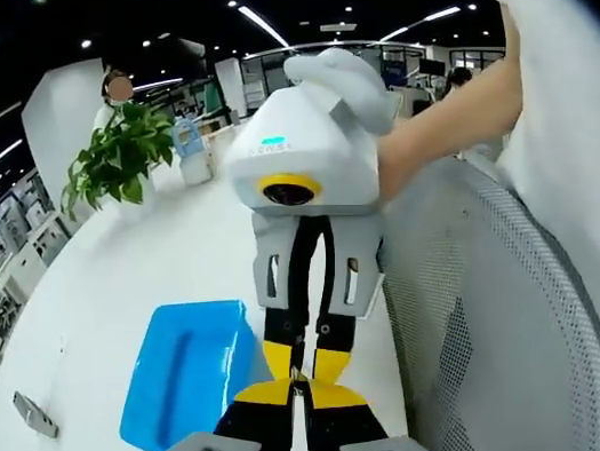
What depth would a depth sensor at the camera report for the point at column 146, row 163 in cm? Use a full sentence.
The depth of the point at column 146, row 163 is 51.9 centimeters.
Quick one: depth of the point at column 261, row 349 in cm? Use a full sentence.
In camera coordinates, the point at column 261, row 349 has a depth of 23.3 centimeters.
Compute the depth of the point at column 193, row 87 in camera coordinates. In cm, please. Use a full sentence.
From the lens, the point at column 193, row 87 is about 402.0 centimeters away.
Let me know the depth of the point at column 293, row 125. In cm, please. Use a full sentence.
From the look of it, the point at column 293, row 125 is 8.9 centimeters from the camera.
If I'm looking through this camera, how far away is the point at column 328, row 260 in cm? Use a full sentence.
From the lens, the point at column 328, row 260 is about 14.3 centimeters away.
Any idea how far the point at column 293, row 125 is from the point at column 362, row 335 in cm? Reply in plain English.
Straight-line distance, the point at column 293, row 125 to the point at column 362, row 335: 21.7 centimeters.
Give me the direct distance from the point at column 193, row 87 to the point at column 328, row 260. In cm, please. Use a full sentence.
The 3D distance between the point at column 193, row 87 and the point at column 328, row 260 comes to 531.1 centimeters.
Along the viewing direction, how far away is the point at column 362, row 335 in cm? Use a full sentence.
From where the picture was taken, the point at column 362, row 335 is about 22.7 centimeters away.
